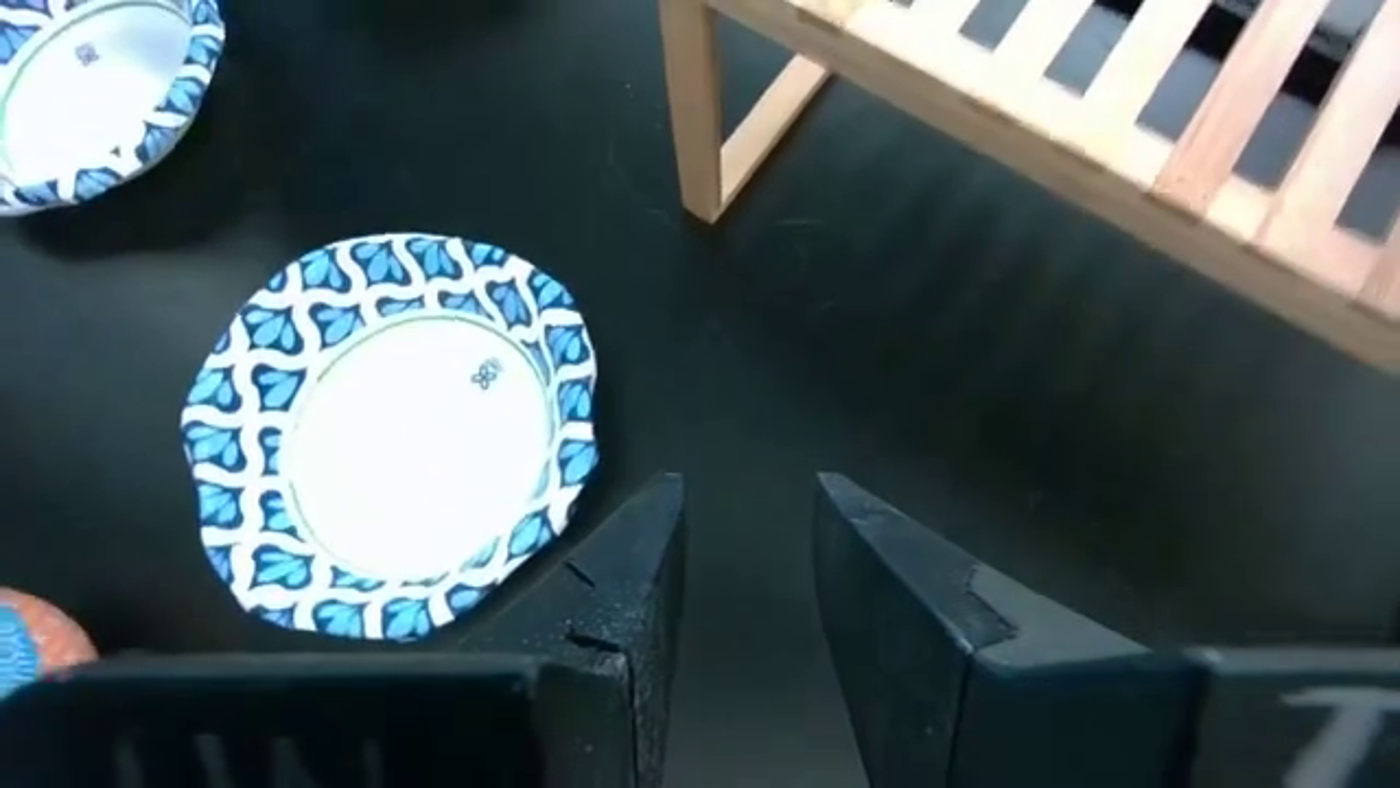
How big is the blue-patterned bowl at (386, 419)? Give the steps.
Physical size ≈ 18.1 cm
Opposite edges: (184, 436), (591, 436)
Size in the image = 591 - 184 = 407 px
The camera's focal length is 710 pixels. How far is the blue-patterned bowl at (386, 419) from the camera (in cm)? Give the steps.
Distance from the camera = focal length * physical size / size in the image = 710 * 18.1 / 407 = 31.6 cm
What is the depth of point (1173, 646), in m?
0.302
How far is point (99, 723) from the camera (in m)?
0.035
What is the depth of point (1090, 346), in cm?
34.1
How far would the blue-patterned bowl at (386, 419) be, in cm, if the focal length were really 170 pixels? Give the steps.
Distance from the camera = focal length * physical size / size in the image = 170 * 18.1 / 407 = 7.6 cm
